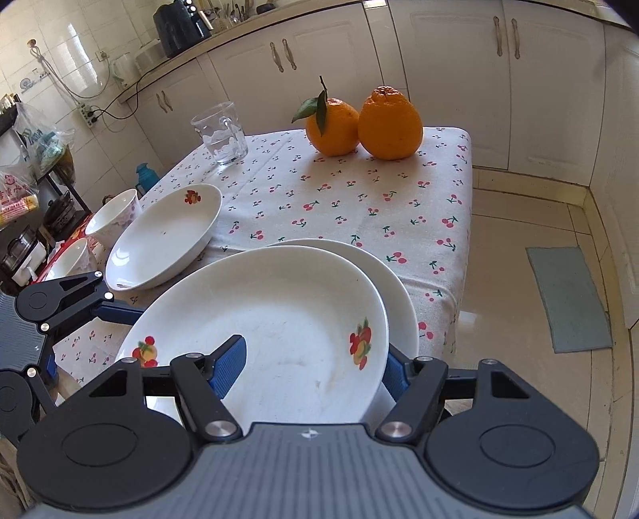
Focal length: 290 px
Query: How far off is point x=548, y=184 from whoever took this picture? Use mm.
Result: 840 millimetres
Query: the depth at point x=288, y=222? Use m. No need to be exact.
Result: 0.31 metres
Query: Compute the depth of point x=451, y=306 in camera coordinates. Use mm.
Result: 206 millimetres
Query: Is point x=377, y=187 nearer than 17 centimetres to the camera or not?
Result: no
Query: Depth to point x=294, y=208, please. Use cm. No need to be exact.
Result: 33 centimetres
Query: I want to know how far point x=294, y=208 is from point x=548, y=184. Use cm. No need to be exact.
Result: 111 centimetres
